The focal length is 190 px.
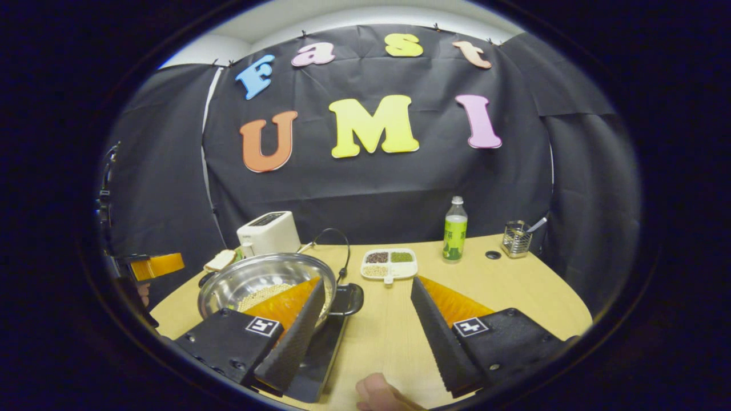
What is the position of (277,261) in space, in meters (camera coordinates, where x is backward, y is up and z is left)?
(-0.351, -0.125, 0.195)

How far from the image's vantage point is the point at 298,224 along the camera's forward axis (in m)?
0.79

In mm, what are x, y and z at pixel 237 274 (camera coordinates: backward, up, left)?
(-299, -157, 279)

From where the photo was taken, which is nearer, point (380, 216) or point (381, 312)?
point (381, 312)

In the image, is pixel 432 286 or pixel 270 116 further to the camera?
pixel 270 116

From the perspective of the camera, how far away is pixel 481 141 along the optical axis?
2.070 feet

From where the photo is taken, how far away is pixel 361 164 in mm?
728

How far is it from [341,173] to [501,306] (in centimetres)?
74.5

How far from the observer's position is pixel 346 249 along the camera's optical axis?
623 mm

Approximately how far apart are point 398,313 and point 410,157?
0.62m

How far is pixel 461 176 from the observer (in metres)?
0.68

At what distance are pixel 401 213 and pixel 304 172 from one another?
457 mm

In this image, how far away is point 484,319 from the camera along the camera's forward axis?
0.06 m

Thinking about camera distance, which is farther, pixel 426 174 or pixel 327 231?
pixel 327 231

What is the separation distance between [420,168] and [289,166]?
552 mm

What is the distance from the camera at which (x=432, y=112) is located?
0.64 metres

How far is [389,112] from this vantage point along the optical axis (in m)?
0.68

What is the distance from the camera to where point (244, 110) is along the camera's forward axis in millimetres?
600

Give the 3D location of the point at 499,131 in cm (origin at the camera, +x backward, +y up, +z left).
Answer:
(-59.8, 41.3, -60.4)

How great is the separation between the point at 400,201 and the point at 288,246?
0.47 meters

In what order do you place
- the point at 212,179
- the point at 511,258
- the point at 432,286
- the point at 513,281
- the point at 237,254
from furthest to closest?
the point at 212,179, the point at 237,254, the point at 511,258, the point at 513,281, the point at 432,286

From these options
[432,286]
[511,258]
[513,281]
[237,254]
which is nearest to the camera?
[432,286]

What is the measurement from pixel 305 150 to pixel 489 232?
933 mm
